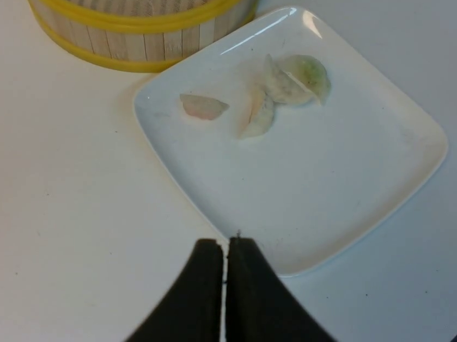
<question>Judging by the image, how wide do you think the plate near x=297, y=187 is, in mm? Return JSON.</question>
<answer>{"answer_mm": 242}</answer>
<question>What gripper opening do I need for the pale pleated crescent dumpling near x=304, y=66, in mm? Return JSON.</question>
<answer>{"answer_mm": 29}</answer>
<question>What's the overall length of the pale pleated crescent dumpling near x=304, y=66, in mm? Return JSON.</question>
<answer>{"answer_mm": 56}</answer>
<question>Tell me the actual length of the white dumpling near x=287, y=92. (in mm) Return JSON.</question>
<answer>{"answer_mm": 53}</answer>
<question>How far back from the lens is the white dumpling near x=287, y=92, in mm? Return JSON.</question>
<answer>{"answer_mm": 501}</answer>
